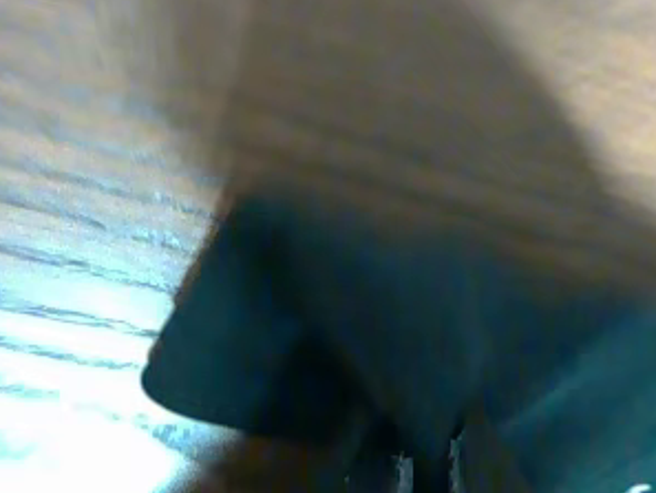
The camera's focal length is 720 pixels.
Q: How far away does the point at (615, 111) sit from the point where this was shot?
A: Approx. 19 centimeters.
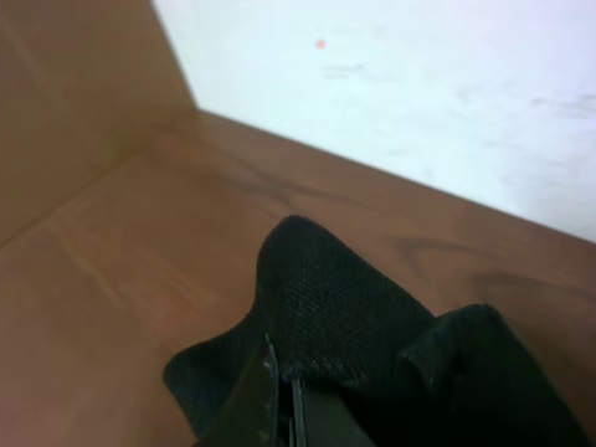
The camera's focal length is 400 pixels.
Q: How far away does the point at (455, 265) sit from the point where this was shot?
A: Approx. 43 centimeters.
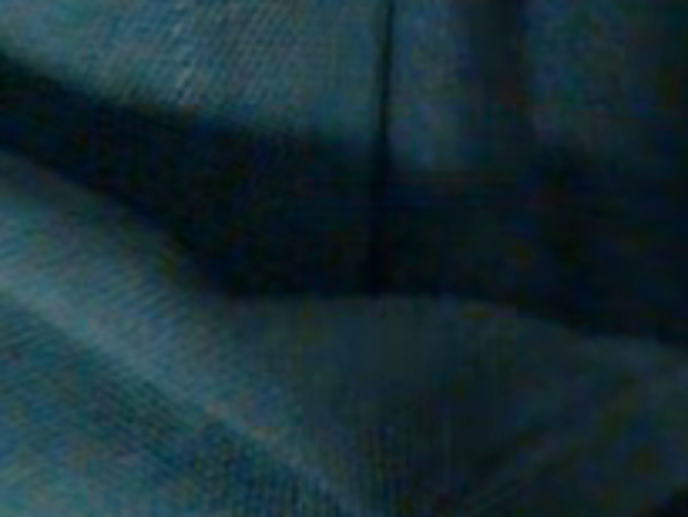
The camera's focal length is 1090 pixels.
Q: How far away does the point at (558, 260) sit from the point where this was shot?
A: Approx. 11 centimeters.
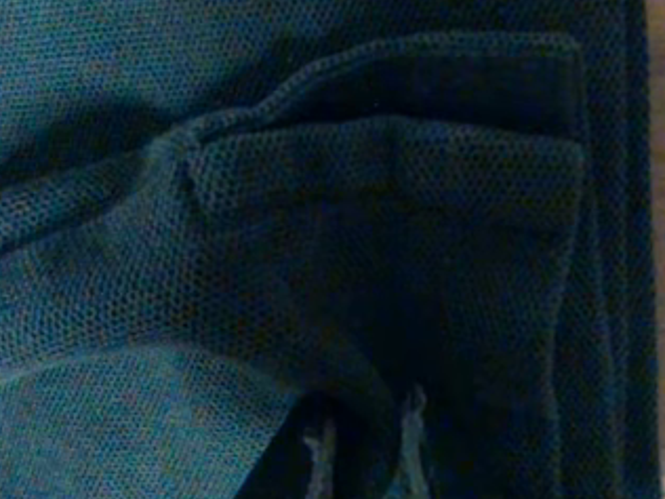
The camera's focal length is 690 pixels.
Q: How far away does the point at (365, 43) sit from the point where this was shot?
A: Approx. 8 centimeters.
